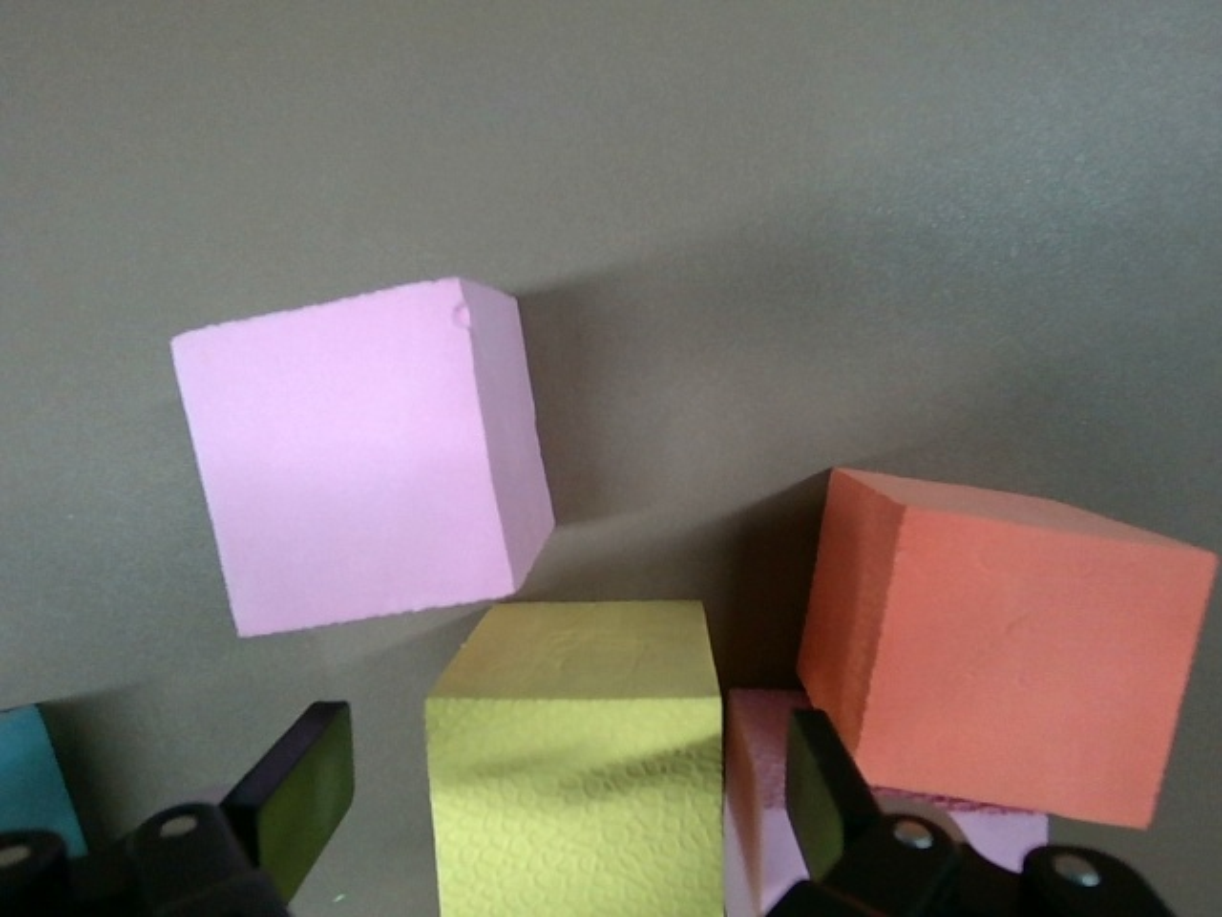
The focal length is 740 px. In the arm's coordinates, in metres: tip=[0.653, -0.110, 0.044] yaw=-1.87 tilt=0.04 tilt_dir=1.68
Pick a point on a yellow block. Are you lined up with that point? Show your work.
Yellow block: at (573, 755)
Where the gripper would land: (570, 746)
Error right in the image ≈ 0.002 m
Error up in the image ≈ 0.005 m
Image right, in the arm's axes = (cos(yaw), sin(yaw)) = (cos(-1.87), sin(-1.87)) = (-0.295, -0.956)
Image up, in the arm's axes = (-sin(yaw), cos(yaw)) = (0.956, -0.295)
Move = error right · image right + error up · image up = 0.002 · (-0.295, -0.956) + 0.005 · (0.956, -0.295) = (0.004, -0.003) m
Goal = tip + move = (0.653, -0.110) + (0.004, -0.003) = (0.657, -0.113) m
Length of the move = √(0.004² + (-0.003)²) = 0.005 m
Lined up (within 0.02 m)? 0.005 < 0.02, so yes
